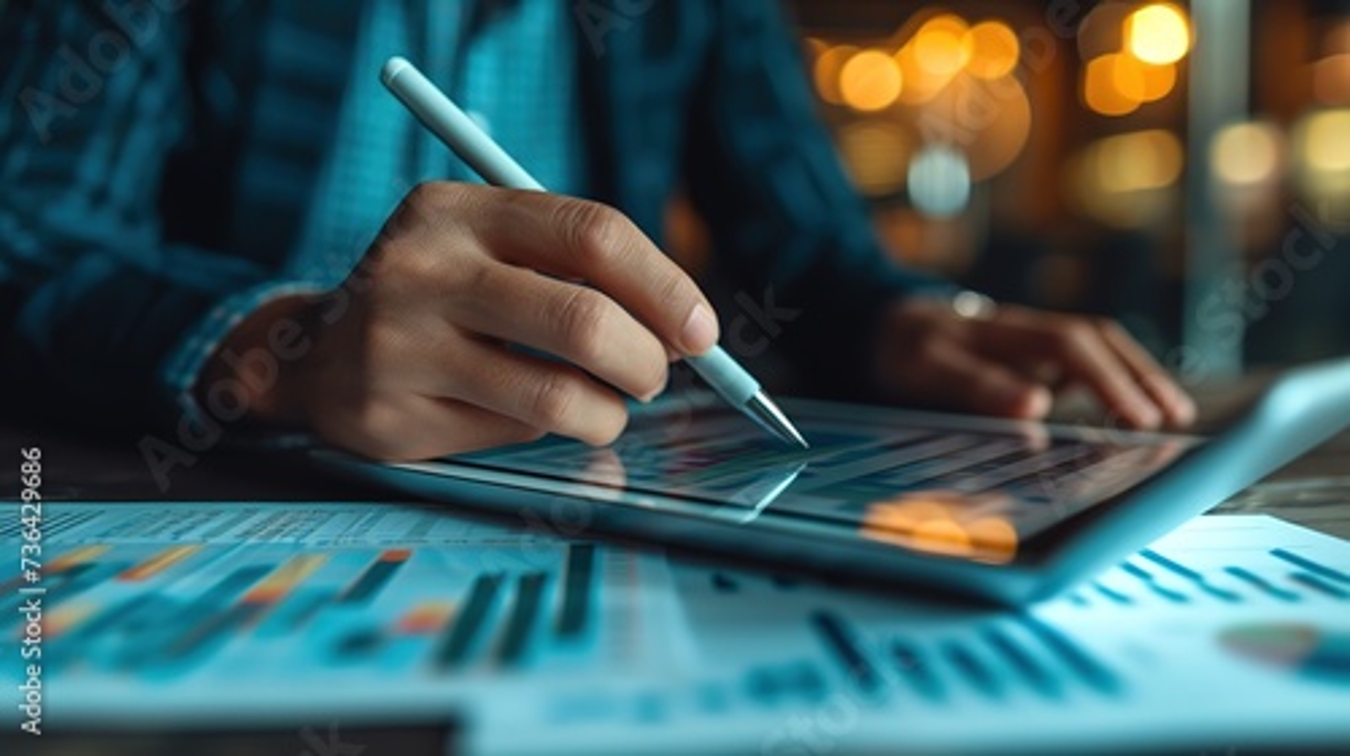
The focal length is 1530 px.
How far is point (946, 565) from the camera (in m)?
0.283
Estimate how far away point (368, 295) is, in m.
0.388
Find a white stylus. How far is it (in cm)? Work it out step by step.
Pixel: (517, 176)
Opposite edges: (387, 63), (808, 446)
Apparent span = sqrt((808 - 387)^2 + (446 - 63)^2) = 569 px
Physical span ≈ 14.5 cm
Depth = focal length * physical span / apparent span = 1530 * 14.5 / 569 = 39.0 cm
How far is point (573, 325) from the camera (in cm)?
36.3
